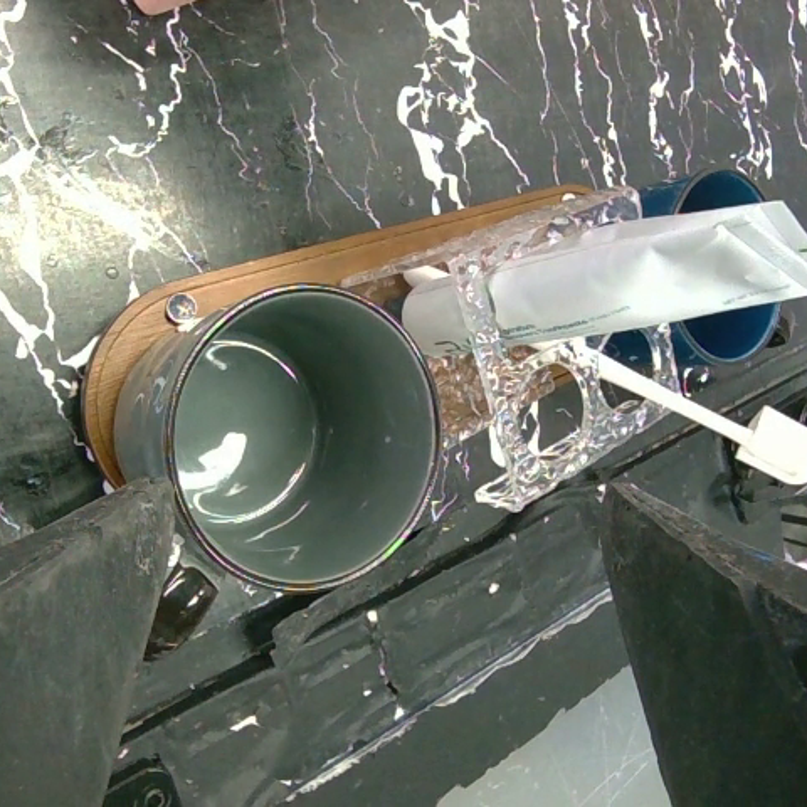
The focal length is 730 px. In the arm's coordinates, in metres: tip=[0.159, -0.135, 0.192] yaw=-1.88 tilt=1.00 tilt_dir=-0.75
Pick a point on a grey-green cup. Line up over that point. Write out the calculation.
Grey-green cup: pixel (276, 404)
Where the gripper would land: (173, 453)
Gap right in the image ~ 0.040 m
Gap up in the image ~ 0.018 m
Image right, in the arm's axes = (cos(yaw), sin(yaw)) = (cos(-1.88), sin(-1.88)) = (-0.304, -0.953)
Image up, in the arm's axes = (-sin(yaw), cos(yaw)) = (0.953, -0.304)
Move = gap right * image right + gap up * image up = 0.040 * (-0.304, -0.953) + 0.018 * (0.953, -0.304) = (0.005, -0.044) m
Target = tip + move = (0.159, -0.135) + (0.005, -0.044) = (0.164, -0.179) m
Length of the move = sqrt(0.005**2 + (-0.044)**2) = 0.044 m
Already lined up (within 0.02 m)? 0.044 >= 0.02, so no
